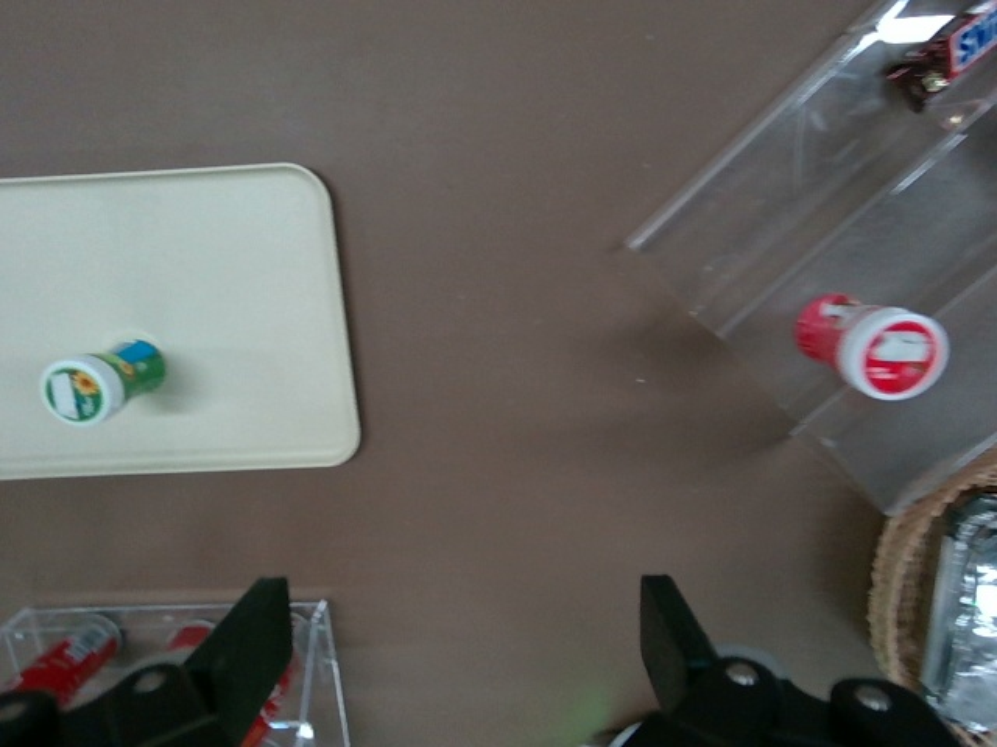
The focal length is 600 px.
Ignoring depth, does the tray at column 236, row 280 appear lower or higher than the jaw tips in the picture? higher
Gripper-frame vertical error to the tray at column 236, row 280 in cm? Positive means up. 8.7
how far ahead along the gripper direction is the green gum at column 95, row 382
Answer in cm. 30.5
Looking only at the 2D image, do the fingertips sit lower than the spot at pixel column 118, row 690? no
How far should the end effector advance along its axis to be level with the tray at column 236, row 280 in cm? 37.4
